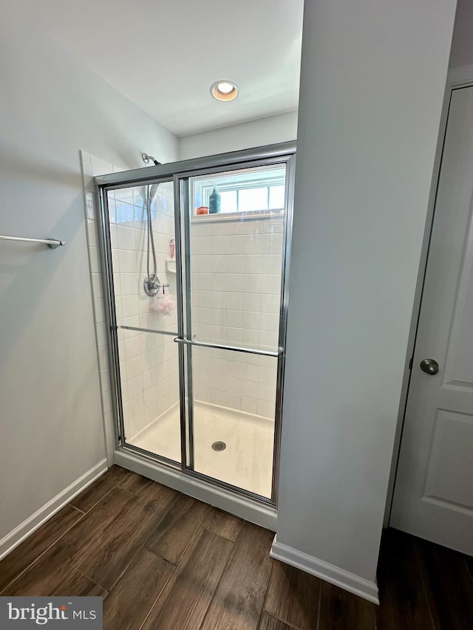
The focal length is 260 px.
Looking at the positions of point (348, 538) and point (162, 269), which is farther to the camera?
point (162, 269)

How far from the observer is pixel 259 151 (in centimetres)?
112

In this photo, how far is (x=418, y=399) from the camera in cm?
127

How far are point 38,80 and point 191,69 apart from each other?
0.78 m

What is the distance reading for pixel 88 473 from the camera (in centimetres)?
166

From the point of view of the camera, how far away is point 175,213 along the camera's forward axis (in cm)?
143

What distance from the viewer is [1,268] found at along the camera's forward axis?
117 cm

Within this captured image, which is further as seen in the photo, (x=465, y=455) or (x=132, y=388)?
(x=132, y=388)

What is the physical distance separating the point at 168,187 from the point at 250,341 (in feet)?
4.28

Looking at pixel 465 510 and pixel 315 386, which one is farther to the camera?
pixel 465 510

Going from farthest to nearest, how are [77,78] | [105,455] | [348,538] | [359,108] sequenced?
[105,455] > [77,78] > [348,538] > [359,108]

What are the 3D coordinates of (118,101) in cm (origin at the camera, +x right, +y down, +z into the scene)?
(-76, -137, 166)

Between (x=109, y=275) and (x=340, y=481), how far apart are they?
1.69m

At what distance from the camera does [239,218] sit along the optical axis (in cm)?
195

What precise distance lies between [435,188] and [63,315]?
1932 mm

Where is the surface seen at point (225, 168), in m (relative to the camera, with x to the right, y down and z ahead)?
(-0.05, -0.71, 1.24)

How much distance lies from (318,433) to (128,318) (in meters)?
1.45

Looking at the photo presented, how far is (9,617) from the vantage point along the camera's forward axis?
1.03m

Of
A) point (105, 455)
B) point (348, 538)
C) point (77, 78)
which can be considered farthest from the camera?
point (105, 455)

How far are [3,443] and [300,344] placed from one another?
1.46m

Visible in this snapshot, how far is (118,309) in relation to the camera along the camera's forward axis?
178cm

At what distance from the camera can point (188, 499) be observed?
1.58 meters

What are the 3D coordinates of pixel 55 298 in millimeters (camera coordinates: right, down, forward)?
(-979, -92, 1398)
